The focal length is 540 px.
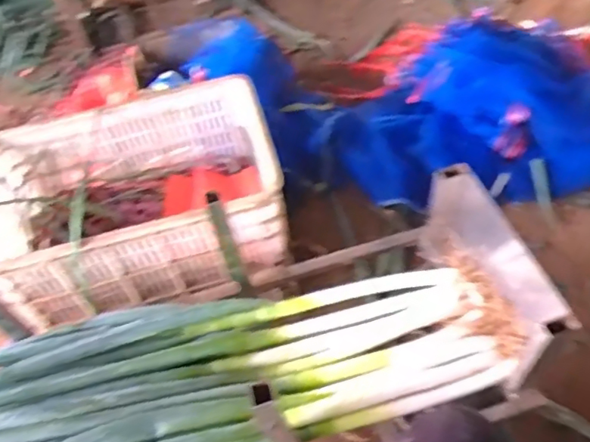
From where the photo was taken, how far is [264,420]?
658mm

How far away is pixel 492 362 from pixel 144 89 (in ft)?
3.134

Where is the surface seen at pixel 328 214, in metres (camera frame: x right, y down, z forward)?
(0.077, -0.009, 1.228)

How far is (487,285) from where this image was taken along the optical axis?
2.564 ft

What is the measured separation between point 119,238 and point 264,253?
0.237 meters

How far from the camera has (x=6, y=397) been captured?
723 millimetres

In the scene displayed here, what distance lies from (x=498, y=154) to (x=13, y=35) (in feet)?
4.680

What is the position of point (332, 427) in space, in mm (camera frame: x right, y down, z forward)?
(50, 276, 694)

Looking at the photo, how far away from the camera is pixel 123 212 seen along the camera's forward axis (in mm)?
1117

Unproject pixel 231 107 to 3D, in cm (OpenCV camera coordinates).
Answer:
(-12.5, -22.2, 112.0)

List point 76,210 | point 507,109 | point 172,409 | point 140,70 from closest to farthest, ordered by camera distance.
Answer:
point 172,409 → point 76,210 → point 507,109 → point 140,70

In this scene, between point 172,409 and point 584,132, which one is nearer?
point 172,409

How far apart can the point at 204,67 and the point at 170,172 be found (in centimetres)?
27.2

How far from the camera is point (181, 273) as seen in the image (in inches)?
37.08

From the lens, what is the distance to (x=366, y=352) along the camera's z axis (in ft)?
2.495

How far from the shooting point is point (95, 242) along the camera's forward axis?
0.851 m

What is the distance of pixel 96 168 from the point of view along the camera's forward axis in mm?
1100

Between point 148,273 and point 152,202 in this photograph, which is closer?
point 148,273

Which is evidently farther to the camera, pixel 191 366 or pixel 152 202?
pixel 152 202

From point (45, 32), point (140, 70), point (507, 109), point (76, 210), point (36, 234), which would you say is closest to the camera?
point (76, 210)

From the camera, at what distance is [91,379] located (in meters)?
0.718

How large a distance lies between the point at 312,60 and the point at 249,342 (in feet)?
3.511

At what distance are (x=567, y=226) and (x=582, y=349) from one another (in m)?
0.307
